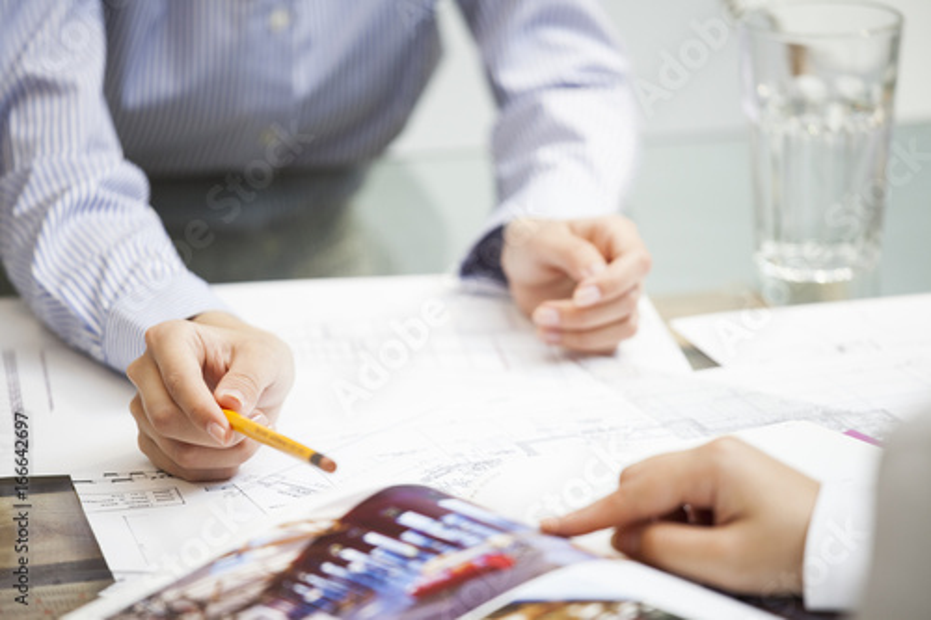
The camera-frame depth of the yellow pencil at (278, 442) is 994 mm.
